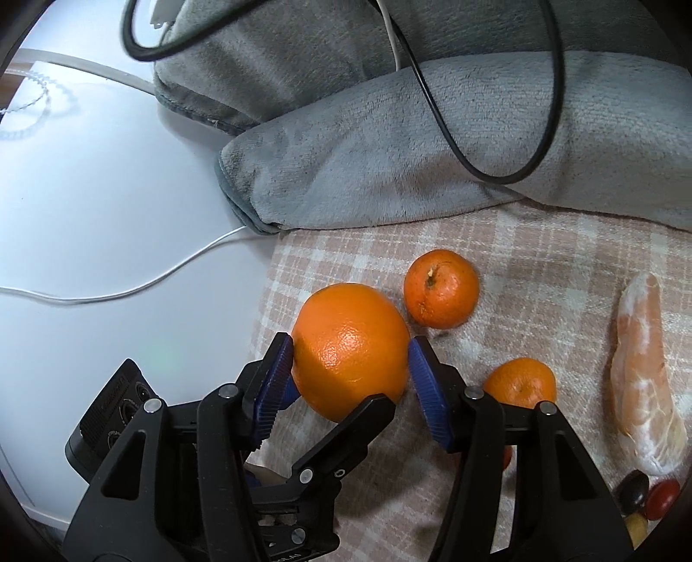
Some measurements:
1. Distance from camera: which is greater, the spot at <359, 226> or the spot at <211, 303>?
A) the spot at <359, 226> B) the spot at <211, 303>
B
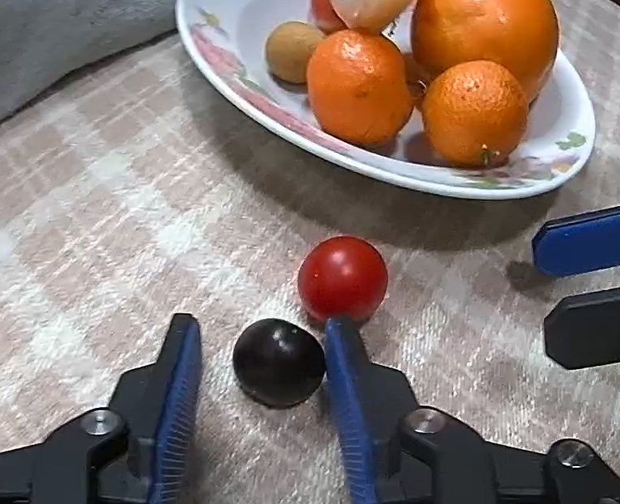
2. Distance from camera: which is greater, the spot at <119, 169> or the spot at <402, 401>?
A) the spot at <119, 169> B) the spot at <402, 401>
A
